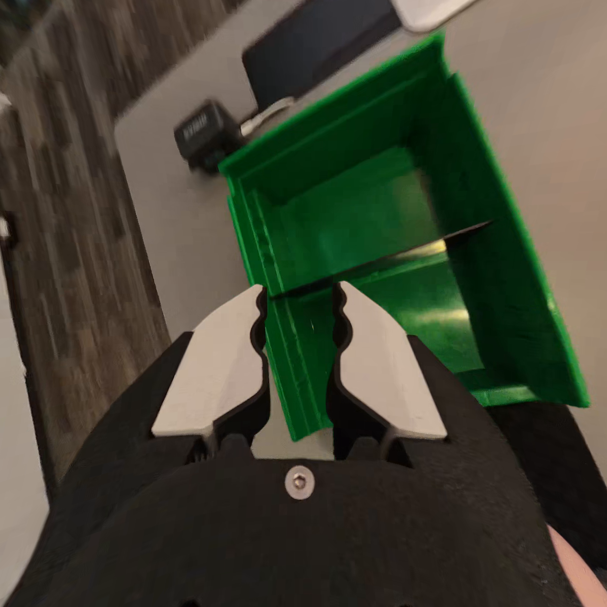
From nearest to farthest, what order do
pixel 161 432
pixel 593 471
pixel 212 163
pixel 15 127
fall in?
pixel 161 432 < pixel 593 471 < pixel 212 163 < pixel 15 127

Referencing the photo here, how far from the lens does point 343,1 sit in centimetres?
31.4

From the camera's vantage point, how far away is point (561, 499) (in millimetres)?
228

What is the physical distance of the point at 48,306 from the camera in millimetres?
1813

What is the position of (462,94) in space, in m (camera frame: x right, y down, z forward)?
(0.115, -0.151, 0.184)

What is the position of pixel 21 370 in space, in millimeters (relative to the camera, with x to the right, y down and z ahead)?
(-2026, 485, 1829)

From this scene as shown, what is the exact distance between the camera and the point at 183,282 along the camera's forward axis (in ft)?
1.329

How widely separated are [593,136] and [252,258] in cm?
33.5

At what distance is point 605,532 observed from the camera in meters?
0.218

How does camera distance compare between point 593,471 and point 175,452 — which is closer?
point 175,452

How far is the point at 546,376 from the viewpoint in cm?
18.9

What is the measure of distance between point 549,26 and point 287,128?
0.271 meters

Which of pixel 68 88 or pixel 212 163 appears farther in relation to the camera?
pixel 68 88

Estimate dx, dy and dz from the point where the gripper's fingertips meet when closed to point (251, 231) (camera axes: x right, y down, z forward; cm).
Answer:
(-5.4, -6.7, 12.4)

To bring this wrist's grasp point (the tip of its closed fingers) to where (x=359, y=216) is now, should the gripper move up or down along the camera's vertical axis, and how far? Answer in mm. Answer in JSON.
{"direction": "up", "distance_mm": 96}

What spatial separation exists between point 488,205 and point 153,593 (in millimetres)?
258

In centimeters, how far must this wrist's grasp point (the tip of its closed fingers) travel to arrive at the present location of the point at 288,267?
17.8

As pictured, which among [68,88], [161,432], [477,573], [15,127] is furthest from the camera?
[15,127]

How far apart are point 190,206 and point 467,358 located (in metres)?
0.429

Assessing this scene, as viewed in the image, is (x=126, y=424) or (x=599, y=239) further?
(x=599, y=239)

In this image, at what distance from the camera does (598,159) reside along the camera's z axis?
0.232 metres

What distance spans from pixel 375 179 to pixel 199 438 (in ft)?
1.044

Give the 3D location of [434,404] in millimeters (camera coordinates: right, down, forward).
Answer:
(35, 27, 69)

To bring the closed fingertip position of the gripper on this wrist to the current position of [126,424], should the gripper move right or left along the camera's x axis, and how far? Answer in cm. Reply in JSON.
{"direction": "left", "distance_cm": 4.2}

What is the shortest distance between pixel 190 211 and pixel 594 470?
548mm

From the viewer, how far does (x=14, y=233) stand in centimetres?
196.1

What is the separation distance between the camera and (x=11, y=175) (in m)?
2.005
